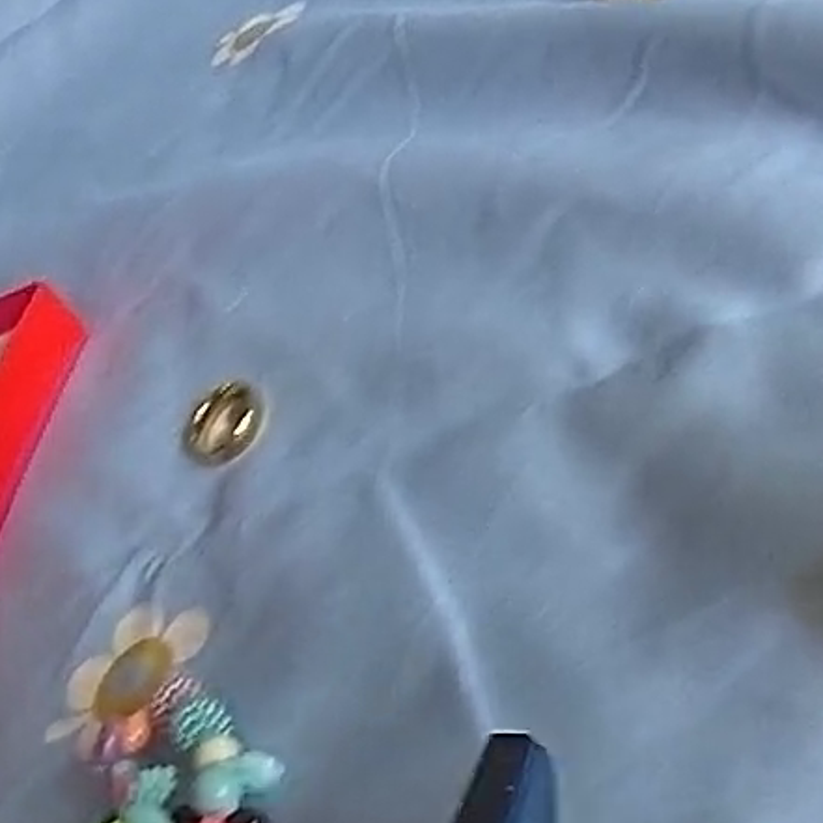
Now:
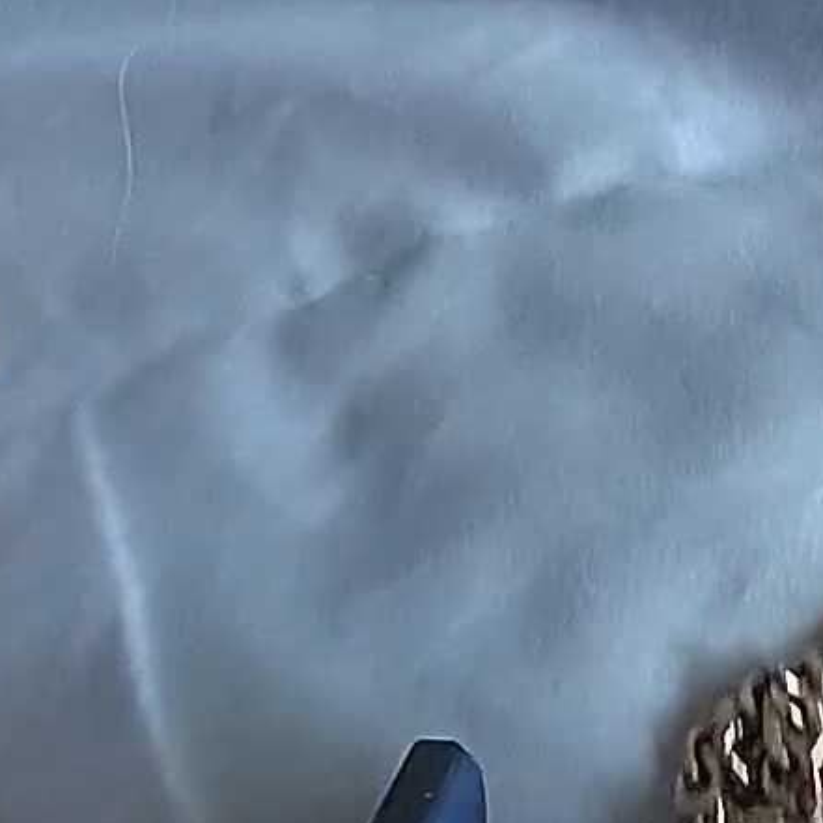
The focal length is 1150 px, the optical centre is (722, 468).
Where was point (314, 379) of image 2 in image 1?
[606, 447]
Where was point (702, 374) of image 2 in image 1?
out of view
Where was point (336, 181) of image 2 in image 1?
[607, 278]
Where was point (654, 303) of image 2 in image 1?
out of view
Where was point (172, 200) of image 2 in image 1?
[448, 293]
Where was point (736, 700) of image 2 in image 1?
out of view
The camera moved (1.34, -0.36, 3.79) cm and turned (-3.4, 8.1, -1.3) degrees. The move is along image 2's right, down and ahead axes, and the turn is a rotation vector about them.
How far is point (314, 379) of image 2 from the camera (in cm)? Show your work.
Same point in image 1: (606, 447)
Lens distortion: too large to triangulate
Depth: about 17.9 cm
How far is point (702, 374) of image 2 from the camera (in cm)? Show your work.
Same point in image 1: out of view, so can't triangulate
Depth: about 15.7 cm
